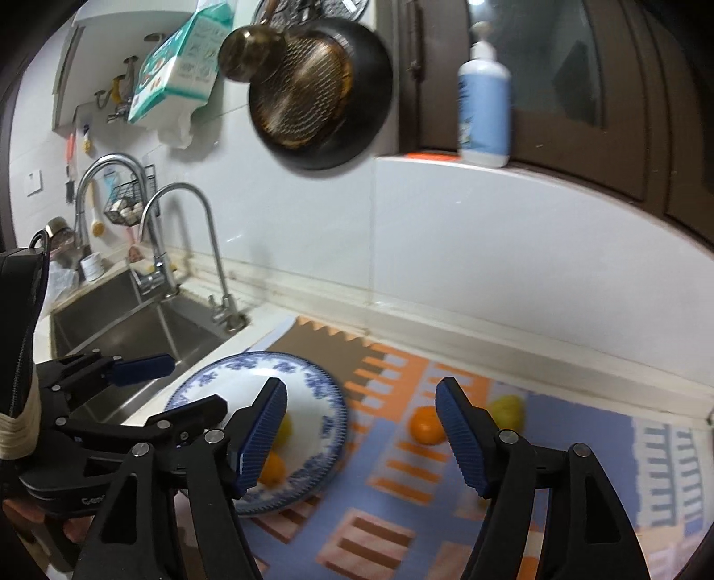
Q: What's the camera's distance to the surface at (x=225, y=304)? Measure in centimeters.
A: 42.1 centimeters
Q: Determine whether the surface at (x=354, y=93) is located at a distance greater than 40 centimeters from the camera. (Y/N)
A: N
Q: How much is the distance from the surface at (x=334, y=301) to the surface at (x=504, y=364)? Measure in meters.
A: 0.264 meters
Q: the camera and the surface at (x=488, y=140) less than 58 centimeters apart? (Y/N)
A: Y
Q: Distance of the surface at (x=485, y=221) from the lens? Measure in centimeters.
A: 27.3 centimeters
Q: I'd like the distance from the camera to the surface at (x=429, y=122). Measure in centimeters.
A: 30.0 centimeters
